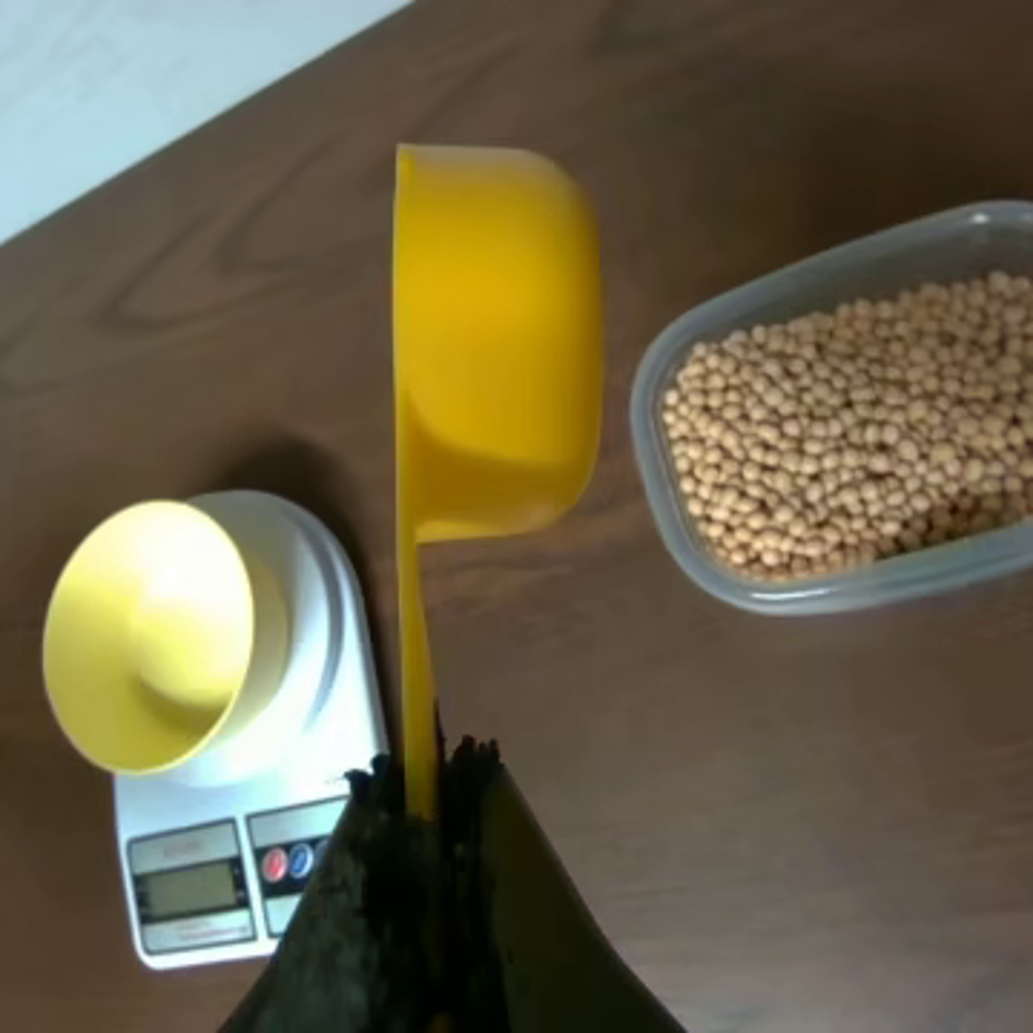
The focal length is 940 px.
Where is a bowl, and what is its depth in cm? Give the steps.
Location: (1025, 239)
Endpoints: (852, 241), (967, 584)
Span in pixels = √((967 − 852)² + (584 − 241)²) = 362 px
Real span ≈ 12.2 cm
Depth = focal length × real span / span in pixels = 940 × 12.2 / 362 = 31.7 cm
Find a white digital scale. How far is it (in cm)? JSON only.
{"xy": [228, 819], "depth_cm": 44.0}
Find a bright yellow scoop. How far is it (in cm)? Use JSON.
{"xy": [494, 271], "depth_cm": 10.7}
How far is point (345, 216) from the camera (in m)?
0.52
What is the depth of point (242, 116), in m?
0.58
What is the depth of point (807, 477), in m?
0.32
